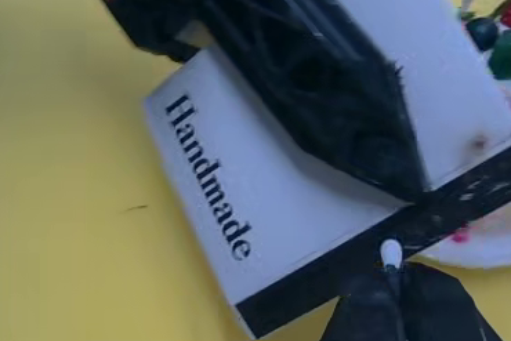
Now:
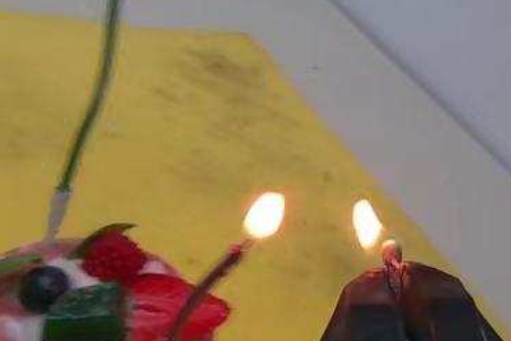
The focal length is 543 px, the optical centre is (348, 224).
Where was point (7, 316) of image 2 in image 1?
hidden
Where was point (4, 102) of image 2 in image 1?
out of view
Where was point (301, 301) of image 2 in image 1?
out of view
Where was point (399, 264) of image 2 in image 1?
on the gripper
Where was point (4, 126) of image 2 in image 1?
out of view
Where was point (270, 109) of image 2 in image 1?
out of view
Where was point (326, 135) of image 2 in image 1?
out of view
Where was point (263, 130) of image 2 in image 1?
out of view
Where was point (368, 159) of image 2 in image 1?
out of view
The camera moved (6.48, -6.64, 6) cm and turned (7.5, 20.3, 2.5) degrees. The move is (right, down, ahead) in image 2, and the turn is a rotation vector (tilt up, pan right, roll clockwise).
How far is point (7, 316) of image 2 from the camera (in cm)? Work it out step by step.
Match in image 1: hidden, so can't triangulate
Depth ≈ 16.3 cm
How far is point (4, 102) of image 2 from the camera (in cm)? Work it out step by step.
Match in image 1: out of view, so can't triangulate
Depth ≈ 33.6 cm
